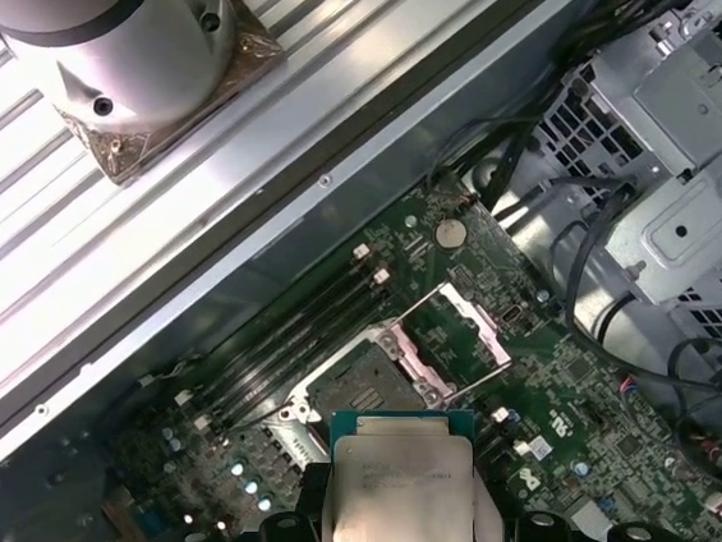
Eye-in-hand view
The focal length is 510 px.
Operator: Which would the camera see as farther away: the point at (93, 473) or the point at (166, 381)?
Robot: point at (166, 381)
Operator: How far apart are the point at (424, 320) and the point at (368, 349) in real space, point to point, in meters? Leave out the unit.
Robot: 0.042
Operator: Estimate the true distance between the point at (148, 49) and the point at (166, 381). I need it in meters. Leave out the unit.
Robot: 0.207
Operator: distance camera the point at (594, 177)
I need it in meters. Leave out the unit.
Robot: 0.323
